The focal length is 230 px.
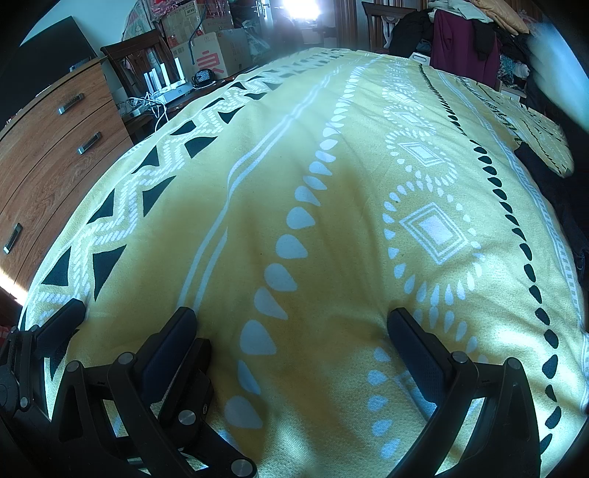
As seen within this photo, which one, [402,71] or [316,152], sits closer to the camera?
[316,152]

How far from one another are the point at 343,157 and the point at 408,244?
10.1cm

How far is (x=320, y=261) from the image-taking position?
131 mm

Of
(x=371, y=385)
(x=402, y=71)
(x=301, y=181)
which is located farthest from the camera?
(x=402, y=71)

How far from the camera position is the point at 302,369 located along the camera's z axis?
99 millimetres

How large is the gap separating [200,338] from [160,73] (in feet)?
4.720

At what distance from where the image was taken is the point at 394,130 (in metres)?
0.225

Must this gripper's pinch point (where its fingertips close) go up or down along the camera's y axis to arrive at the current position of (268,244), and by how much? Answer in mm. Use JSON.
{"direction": "up", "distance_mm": 38}

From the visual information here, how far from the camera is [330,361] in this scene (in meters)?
0.101

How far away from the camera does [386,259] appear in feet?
0.427

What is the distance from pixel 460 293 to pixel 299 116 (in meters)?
0.254

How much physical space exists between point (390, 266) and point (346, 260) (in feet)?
0.090

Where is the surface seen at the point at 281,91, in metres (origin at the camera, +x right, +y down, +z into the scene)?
(-0.016, -0.265, 0.321)

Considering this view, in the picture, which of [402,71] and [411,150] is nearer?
[411,150]

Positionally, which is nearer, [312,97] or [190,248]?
[190,248]

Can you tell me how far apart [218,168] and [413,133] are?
0.230m

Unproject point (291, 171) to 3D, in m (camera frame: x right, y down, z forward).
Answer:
(0.000, -0.061, 0.179)

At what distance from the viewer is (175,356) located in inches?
3.47

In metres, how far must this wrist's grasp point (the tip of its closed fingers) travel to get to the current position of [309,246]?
0.038

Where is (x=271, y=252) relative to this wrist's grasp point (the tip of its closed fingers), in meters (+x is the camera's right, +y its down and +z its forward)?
(-0.013, -0.032, 0.008)

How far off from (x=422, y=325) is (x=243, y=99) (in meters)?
0.368

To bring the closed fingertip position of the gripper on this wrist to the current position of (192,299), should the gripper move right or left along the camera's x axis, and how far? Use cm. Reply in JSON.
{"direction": "left", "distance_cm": 6.0}

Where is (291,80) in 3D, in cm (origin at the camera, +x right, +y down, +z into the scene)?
(0.2, -33.9, 37.2)

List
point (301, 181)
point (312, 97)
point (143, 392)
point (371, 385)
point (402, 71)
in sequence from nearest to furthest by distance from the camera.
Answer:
point (143, 392) → point (371, 385) → point (301, 181) → point (312, 97) → point (402, 71)

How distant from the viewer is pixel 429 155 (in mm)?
195

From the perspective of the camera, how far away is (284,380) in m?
0.096

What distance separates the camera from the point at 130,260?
0.139 metres
